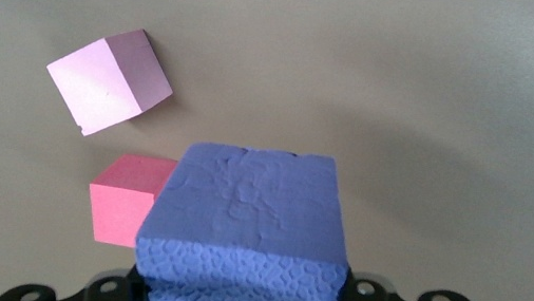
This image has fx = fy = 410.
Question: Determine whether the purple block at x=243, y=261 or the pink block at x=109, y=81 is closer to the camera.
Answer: Looks like the purple block.

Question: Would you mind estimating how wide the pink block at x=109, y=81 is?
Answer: It measures about 8.1 centimetres.

